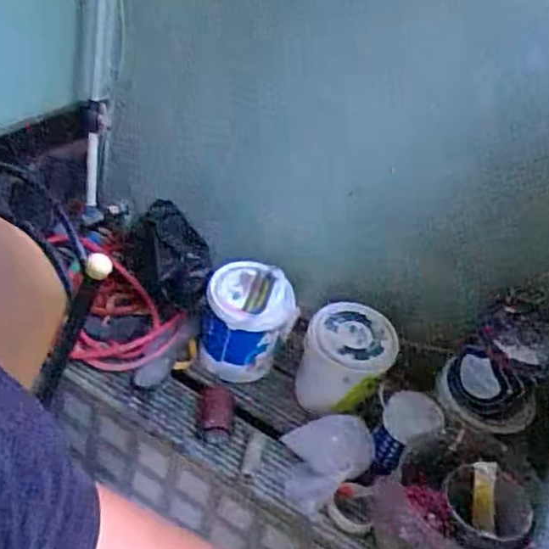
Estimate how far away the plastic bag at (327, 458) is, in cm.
123.2
